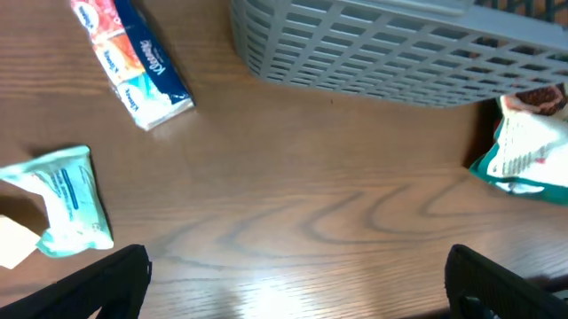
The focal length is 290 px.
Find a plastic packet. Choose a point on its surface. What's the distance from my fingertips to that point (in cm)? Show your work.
Where the fingertips would meet: pixel (282, 261), depth ≈ 9.5 cm
Plastic packet: pixel (151, 89), depth ≈ 33.8 cm
Ahead = object depth - fingertip depth = 33.8 - 9.5 = 24.3 cm
Right of the fingertips ≈ -15.8 cm
Down from the fingertips ≈ -11.6 cm
Total distance = sqrt(ahead^2 + right^2 + down^2) = sqrt(24.3^2 + (-15.8)^2 + (-11.6)^2) = 31.2 cm
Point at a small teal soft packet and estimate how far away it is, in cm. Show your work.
Pixel: (56, 176)
Edge pixels: (42, 156), (68, 255)
Size in the image = sqrt((68 - 42)^2 + (255 - 156)^2) = 102 px
Physical size ≈ 11.9 cm
Distance = focal length * physical size / size in the image = 290 * 11.9 / 102 = 33.8 cm
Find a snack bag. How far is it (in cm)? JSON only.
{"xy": [521, 167], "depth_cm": 43.3}
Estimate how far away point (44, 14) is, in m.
0.38
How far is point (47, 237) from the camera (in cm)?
31.4
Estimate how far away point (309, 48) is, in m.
0.27
